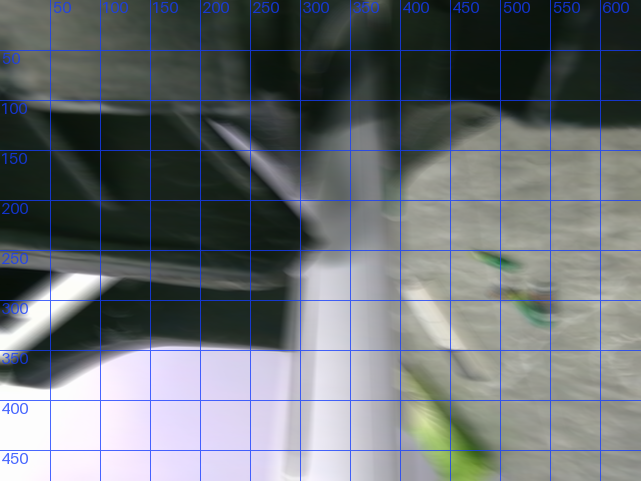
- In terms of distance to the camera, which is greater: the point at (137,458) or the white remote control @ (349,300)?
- the point at (137,458)
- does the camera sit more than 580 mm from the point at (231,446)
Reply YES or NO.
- YES
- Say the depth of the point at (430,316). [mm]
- 539 mm
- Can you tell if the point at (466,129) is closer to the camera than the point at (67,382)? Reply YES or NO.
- YES
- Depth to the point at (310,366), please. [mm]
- 71 mm
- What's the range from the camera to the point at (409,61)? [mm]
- 67 mm
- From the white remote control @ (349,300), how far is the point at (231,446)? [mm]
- 802 mm
